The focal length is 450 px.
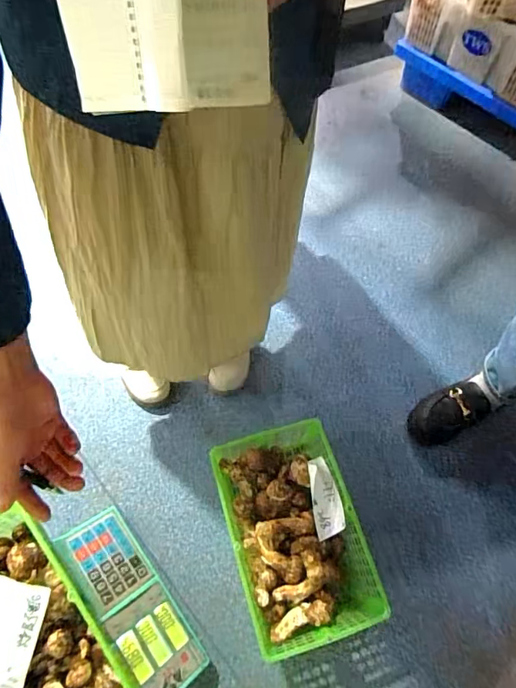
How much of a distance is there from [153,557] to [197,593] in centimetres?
10.0

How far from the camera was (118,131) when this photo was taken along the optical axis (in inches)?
20.16

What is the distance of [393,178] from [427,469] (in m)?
0.781

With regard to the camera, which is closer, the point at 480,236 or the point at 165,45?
the point at 165,45

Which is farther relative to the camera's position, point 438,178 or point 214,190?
point 438,178

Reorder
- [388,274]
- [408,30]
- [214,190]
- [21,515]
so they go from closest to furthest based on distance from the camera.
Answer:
[214,190], [21,515], [388,274], [408,30]

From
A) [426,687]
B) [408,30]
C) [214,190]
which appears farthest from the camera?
[408,30]

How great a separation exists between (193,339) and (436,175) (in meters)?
0.946

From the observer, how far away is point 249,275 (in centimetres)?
68.9

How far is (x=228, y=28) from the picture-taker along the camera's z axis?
1.244 ft

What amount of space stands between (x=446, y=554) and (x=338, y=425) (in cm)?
30.4

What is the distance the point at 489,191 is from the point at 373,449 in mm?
830

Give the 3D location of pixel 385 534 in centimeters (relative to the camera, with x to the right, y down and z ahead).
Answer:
(24.1, 36.0, 84.1)

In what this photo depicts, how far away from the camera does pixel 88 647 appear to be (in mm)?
628

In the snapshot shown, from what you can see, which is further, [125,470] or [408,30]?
[408,30]

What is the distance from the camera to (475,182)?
125.5 cm

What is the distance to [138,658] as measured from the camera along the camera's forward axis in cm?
67.7

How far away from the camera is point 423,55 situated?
121.7 cm

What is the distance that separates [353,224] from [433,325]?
1.096ft

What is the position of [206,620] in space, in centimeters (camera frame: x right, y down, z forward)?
(-8.9, 47.9, 77.1)

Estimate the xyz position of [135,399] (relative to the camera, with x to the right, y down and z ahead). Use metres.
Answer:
(-0.255, 0.116, 0.924)

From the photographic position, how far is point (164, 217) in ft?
1.901

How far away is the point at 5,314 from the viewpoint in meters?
0.354
